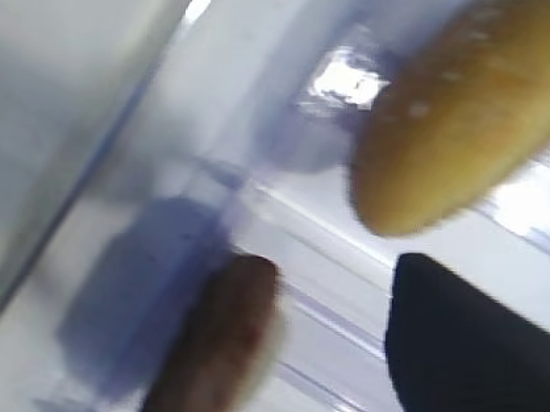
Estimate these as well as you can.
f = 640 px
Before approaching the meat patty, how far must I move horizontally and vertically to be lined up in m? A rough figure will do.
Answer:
right 0.00 and down 0.06
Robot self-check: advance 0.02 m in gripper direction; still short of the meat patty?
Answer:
Yep
